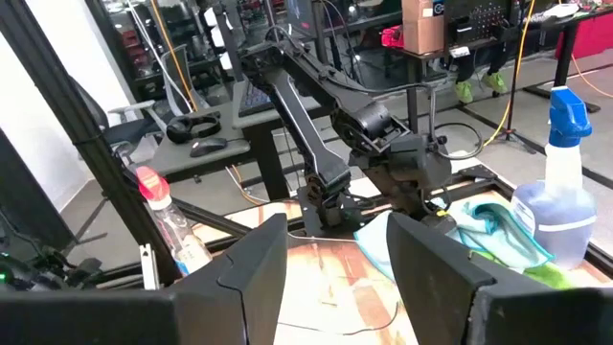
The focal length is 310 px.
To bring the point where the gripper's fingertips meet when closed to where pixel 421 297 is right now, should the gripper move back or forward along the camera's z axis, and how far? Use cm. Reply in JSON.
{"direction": "back", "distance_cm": 2.9}

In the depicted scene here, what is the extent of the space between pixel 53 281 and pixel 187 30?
327.1 centimetres

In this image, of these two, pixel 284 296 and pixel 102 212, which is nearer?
pixel 284 296

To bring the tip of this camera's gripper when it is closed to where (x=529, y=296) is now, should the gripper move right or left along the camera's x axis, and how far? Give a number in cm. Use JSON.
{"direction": "right", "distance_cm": 2.2}

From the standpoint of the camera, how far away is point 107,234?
249.7 cm

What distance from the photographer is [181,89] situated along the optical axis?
2644 mm

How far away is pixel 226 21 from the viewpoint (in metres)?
2.02

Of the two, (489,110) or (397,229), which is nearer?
(397,229)

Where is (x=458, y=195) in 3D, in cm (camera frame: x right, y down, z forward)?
(31.9, 5.3, 67.8)

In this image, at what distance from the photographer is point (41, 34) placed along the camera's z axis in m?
0.43

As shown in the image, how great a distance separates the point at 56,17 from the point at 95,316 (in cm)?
384.7

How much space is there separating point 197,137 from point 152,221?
0.62 meters

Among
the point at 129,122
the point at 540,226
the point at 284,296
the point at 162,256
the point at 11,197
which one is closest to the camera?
the point at 540,226

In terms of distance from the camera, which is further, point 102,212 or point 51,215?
point 102,212

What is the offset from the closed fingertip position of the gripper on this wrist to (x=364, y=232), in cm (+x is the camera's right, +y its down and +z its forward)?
(9.7, 10.7, 53.4)

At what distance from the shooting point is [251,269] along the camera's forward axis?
0.07m

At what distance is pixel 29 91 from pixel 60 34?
613 millimetres

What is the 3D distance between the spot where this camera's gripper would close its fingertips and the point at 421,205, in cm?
40.0

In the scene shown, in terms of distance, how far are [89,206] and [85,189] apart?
1.604ft

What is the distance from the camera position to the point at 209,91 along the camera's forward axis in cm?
341.6

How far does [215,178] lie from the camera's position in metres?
2.84

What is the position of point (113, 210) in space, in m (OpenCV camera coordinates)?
(-1.828, 0.352, 2.821)

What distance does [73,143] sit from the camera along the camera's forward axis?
0.49m

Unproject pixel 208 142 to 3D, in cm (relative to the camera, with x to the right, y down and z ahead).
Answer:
(-35.4, -10.1, 105.2)

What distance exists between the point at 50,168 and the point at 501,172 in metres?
3.73

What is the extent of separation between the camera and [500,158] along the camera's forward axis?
7.162 feet

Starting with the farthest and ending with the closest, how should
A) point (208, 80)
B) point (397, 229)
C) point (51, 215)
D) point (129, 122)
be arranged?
point (208, 80) → point (129, 122) → point (51, 215) → point (397, 229)
